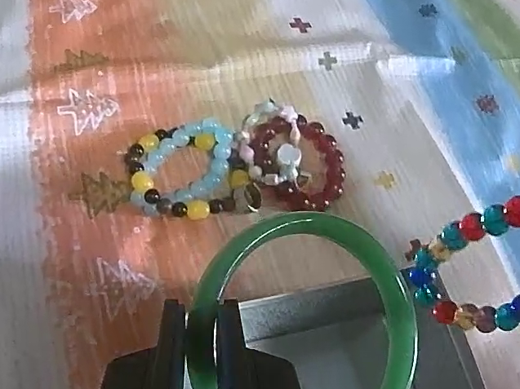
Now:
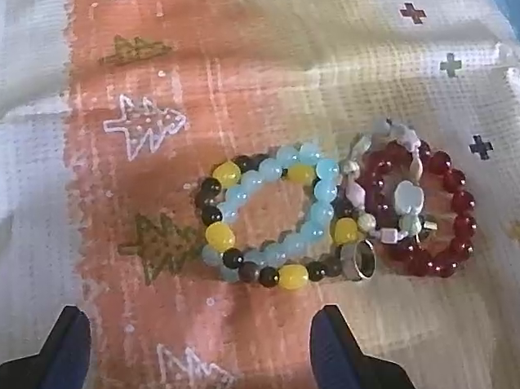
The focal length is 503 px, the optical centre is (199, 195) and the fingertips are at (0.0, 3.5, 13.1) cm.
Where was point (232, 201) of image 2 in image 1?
[152, 160]
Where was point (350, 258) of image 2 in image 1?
[242, 197]
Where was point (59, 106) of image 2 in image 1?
[24, 97]
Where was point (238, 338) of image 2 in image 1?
[158, 255]
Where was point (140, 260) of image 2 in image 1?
[85, 203]
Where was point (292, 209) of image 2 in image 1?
[198, 167]
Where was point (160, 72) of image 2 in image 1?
[99, 73]
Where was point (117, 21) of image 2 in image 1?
[66, 39]
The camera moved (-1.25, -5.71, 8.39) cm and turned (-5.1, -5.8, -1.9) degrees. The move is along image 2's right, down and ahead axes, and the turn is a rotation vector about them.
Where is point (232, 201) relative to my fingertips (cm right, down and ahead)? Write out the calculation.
Match in image 1: (152, 160)
Lens distortion: small
Corrected for the turn = (152, 160) rotated by (5.1, 5.8, 1.9) degrees = (205, 114)
Disparity in y = 114 - 201 = -87 px
Pixels from centre = 114 - 195 = -81 px
Depth = (focal length * move down - pixels from centre * move ahead) / disparity = (503 * (-5.71) - (-81) * 8.39) / (-87) = (-2872.13 - (-679.59)) / (-87) = -2192.54 / (-87) = 25.2 cm
Right of the camera = (x - centre x) * depth / focal length = (232 - 199) * 25.2 / 503 = 1.7 cm
Down from the camera = (y - centre y) * depth / focal length = (201 - 195) * 25.2 / 503 = 0.3 cm
Offset = (right, down, depth) - fingertips = (1.7, 0.3, 25.2) - (0.0, 3.5, 13.1) = (1.7, -3.2, 12.1) cm
If I closed now, would that point be between the fingertips? no
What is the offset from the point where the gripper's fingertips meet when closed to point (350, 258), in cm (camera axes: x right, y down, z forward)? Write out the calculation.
Match in image 1: (242, 197)
Lens distortion: small
Corrected for the turn = (242, 197) rotated by (5.1, 5.8, 1.9) degrees = (295, 154)
Disparity in y = 154 - 258 = -104 px
Pixels from centre = 154 - 195 = -41 px
Depth = (focal length * move down - pixels from centre * move ahead) / disparity = (503 * (-5.71) - (-41) * 8.39) / (-104) = (-2872.13 - (-343.99)) / (-104) = -2528.14 / (-104) = 24.3 cm
Right of the camera: about 7.6 cm
Down from the camera: about 3.2 cm
Offset = (right, down, depth) - fingertips = (7.6, 3.2, 24.3) - (0.0, 3.5, 13.1) = (7.6, -0.3, 11.2) cm
If I closed now, would that point be between the fingertips? no
